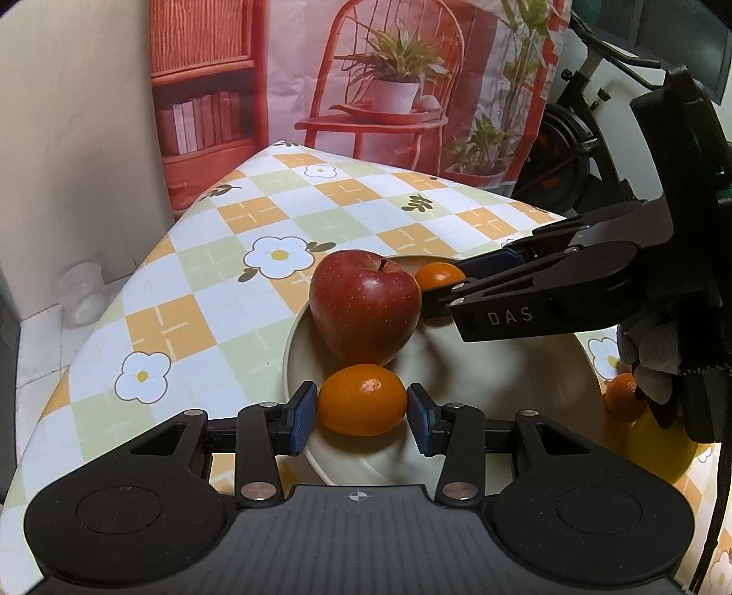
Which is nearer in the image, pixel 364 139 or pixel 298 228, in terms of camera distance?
pixel 298 228

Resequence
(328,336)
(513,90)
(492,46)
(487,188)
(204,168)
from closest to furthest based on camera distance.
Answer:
1. (328,336)
2. (204,168)
3. (492,46)
4. (513,90)
5. (487,188)

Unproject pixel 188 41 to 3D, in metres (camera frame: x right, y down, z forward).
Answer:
(-0.288, -0.452, 0.389)

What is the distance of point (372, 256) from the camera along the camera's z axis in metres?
0.179

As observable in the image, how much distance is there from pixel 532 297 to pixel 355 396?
0.082 meters

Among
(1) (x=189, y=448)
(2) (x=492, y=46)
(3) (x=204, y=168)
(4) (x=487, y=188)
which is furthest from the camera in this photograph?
(4) (x=487, y=188)

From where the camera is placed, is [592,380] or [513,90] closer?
[592,380]

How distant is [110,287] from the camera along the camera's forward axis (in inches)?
34.48

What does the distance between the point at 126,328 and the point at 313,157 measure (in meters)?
0.333

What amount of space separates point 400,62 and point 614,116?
1.126m

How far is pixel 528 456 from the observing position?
0.229ft

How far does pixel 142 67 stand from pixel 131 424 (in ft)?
2.771

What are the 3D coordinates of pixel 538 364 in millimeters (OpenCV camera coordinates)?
(126, 39, 215)

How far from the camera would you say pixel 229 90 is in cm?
50.3

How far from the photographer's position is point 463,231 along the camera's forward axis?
1.107ft

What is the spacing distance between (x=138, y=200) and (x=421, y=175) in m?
0.788

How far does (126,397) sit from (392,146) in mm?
835

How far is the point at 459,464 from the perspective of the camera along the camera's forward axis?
7.1cm

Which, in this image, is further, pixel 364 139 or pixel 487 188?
pixel 487 188

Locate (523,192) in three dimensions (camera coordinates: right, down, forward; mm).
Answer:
(712, -507, 1306)

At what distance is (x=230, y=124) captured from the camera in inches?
21.70

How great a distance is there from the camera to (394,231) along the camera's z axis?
317 millimetres

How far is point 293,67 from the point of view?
53.7 centimetres
